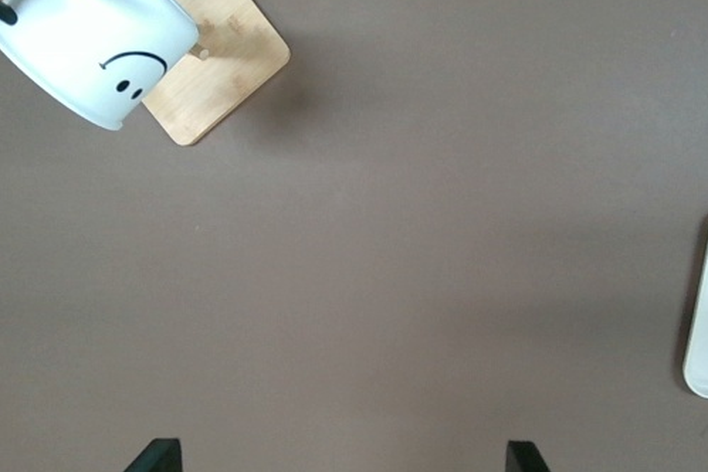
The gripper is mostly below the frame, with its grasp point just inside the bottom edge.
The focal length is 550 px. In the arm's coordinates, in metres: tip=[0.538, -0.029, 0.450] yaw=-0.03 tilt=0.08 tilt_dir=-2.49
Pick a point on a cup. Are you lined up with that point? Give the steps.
Cup: pixel (91, 38)
Where the gripper would land: (396, 261)
Offset right in the image: about -0.160 m
Offset up in the image: about 0.170 m
Image right, in the arm's axes = (cos(yaw), sin(yaw)) = (cos(-0.03), sin(-0.03)) = (1.000, -0.030)
Image up, in the arm's axes = (-sin(yaw), cos(yaw)) = (0.030, 1.000)
Move = offset right * image right + offset up * image up = -0.160 * (1.000, -0.030) + 0.170 * (0.030, 1.000) = (-0.155, 0.175) m
Target = tip + move = (0.538, -0.029) + (-0.155, 0.175) = (0.383, 0.146) m
Length of the move = sqrt((-0.155)^2 + 0.175^2) = 0.234 m
Lined up (within 0.02 m)? 0.234 >= 0.02, so no
